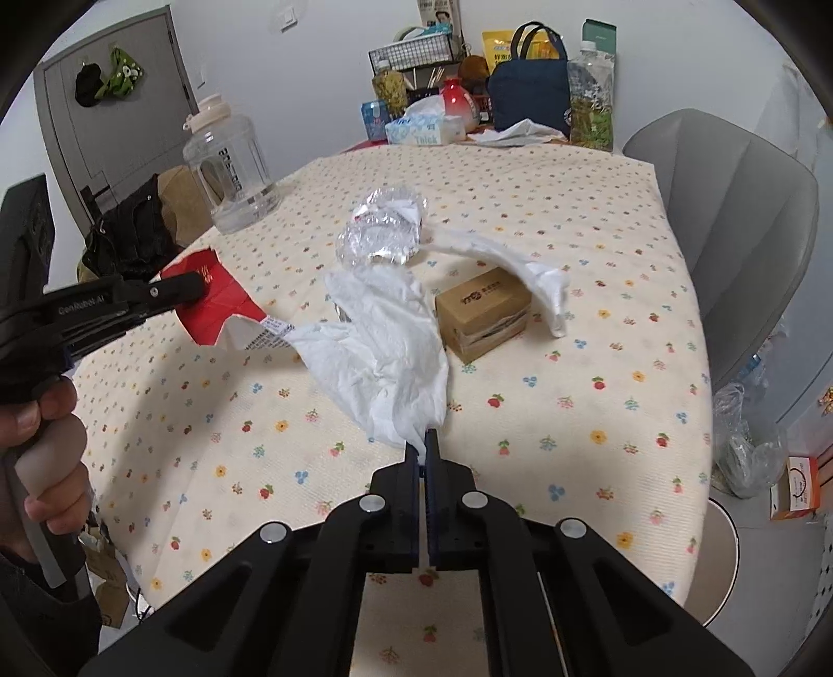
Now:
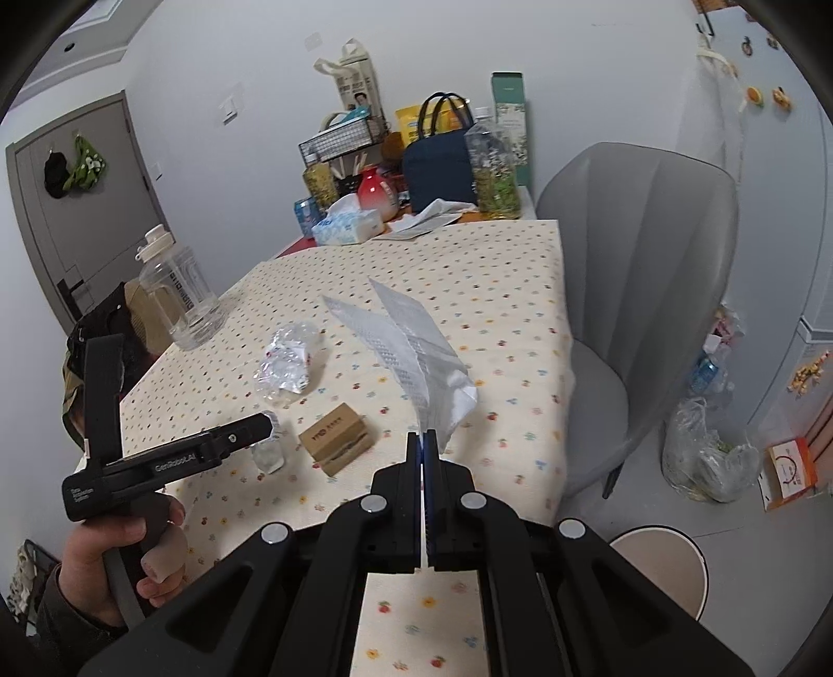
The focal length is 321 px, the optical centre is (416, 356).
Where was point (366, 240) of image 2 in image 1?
[448, 144]
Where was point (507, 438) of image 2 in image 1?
[673, 344]
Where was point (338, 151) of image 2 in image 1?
[412, 63]
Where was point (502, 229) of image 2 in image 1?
[600, 159]
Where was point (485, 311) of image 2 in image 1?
[610, 220]
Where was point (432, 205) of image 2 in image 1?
[519, 125]
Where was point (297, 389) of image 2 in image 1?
[403, 257]
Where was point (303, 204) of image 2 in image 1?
[372, 106]
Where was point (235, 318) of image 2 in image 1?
[292, 201]
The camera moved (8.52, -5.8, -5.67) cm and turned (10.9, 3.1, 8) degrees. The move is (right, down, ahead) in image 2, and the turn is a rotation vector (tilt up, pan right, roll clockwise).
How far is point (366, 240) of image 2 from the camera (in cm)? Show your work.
Match in image 1: (448, 144)
Lens distortion: too large to triangulate
Estimated depth ≈ 62.7 cm
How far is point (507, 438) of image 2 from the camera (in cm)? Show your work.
Match in image 1: (673, 344)
Lens distortion: too large to triangulate
Estimated depth ≈ 21.7 cm
